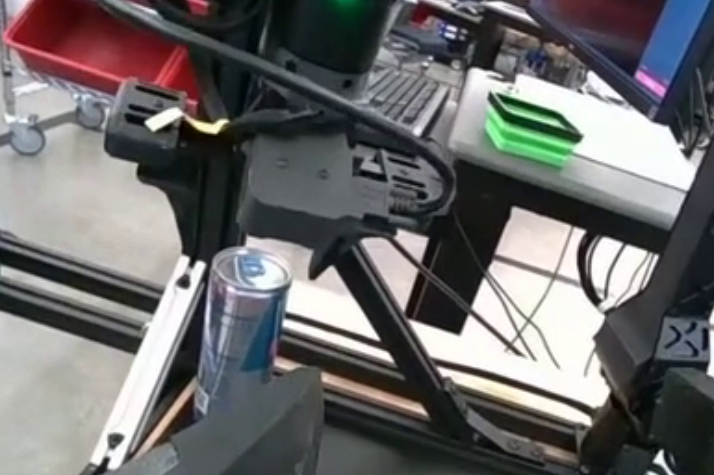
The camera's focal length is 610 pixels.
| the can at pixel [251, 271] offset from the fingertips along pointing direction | 28.4 centimeters |
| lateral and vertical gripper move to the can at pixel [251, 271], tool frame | left 13.3 centimeters; down 7.2 centimeters |
